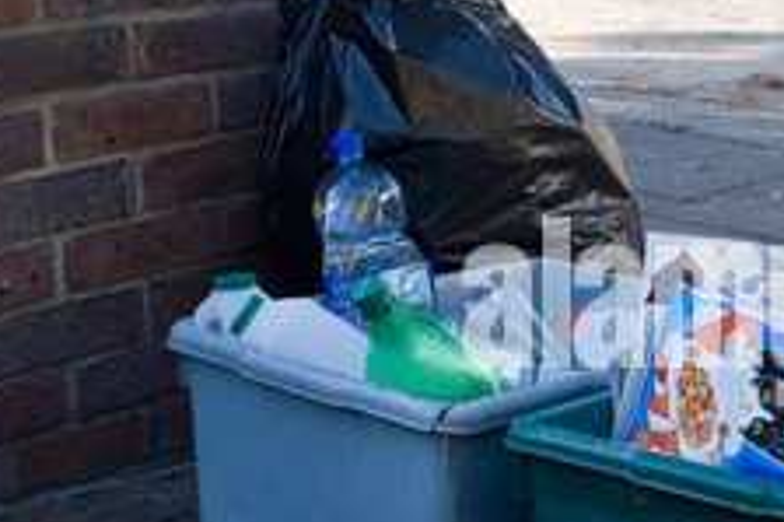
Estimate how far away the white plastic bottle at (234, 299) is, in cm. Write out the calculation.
Opposite edges: (253, 272), (204, 330)
Real span ≈ 12.4 cm
Apparent span = √((253 - 204)² + (330 - 272)²) = 76 px
Focal length ≈ 1870 px
Distance = focal length · real span / apparent span = 1870 · 12.4 / 76 = 305.1 cm
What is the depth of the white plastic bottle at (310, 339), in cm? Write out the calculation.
Opposite edges: (235, 333), (365, 373)
Real span ≈ 21.7 cm
Apparent span = √((365 - 235)² + (373 - 333)²) = 136 px
Distance = focal length · real span / apparent span = 1870 · 21.7 / 136 = 298.4 cm
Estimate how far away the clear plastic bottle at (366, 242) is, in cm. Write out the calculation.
Opposite edges: (355, 132), (394, 300)
Real span ≈ 31.7 cm
Apparent span = √((394 - 355)² + (300 - 132)²) = 172 px
Distance = focal length · real span / apparent span = 1870 · 31.7 / 172 = 344.6 cm
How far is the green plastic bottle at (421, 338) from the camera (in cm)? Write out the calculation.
Opposite edges: (350, 290), (500, 393)
Real span ≈ 27.7 cm
Apparent span = √((500 - 350)² + (393 - 290)²) = 182 px
Distance = focal length · real span / apparent span = 1870 · 27.7 / 182 = 284.6 cm
